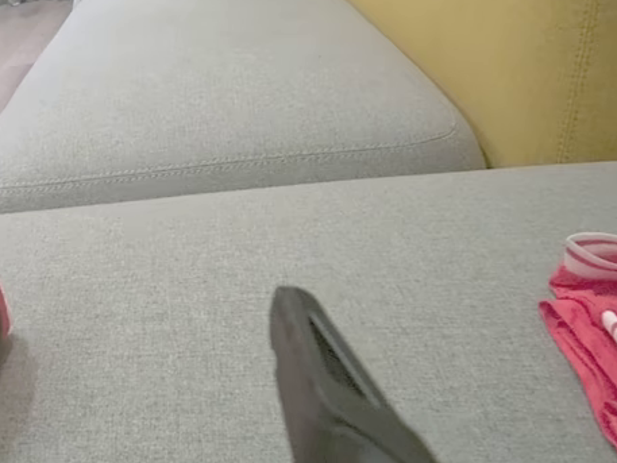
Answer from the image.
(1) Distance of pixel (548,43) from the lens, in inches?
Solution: Roughly 26.0 inches from the viewpoint.
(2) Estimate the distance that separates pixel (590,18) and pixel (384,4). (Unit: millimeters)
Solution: About 558 millimeters, straight-line.
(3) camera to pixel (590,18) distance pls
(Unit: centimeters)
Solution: Close to 62.8 centimeters.
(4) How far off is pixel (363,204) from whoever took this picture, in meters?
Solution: About 0.491 meters.
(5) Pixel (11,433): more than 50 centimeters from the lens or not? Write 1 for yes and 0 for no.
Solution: 0
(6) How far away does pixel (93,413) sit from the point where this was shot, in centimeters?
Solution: The depth is 29.7 centimeters.
